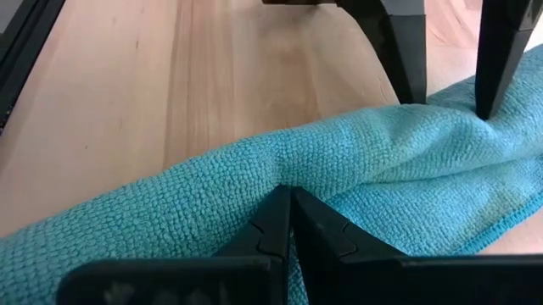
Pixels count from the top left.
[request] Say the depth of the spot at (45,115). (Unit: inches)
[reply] 4.7
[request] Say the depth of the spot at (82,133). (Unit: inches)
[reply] 4.6
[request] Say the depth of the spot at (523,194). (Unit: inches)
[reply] 4.9
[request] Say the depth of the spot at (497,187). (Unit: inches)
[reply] 4.8
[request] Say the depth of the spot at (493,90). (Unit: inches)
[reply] 4.5
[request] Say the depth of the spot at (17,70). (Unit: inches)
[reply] 5.0
